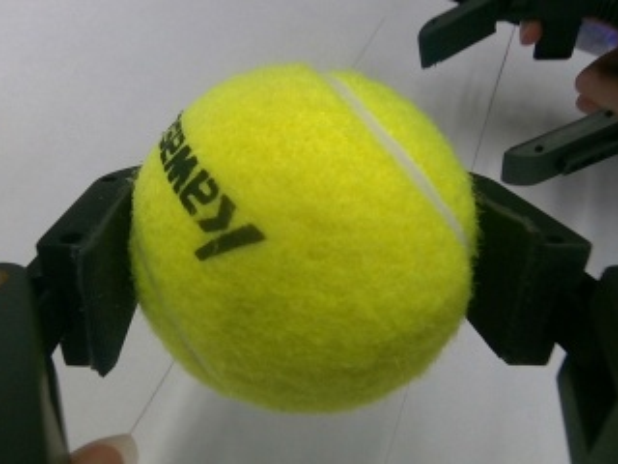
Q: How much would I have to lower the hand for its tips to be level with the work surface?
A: Around 0.086 m.
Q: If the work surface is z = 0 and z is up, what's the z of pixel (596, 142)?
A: Around 0.074 m.
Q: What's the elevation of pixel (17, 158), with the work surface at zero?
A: Around 0.000 m.
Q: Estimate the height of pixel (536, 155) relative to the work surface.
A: Around 0.069 m.
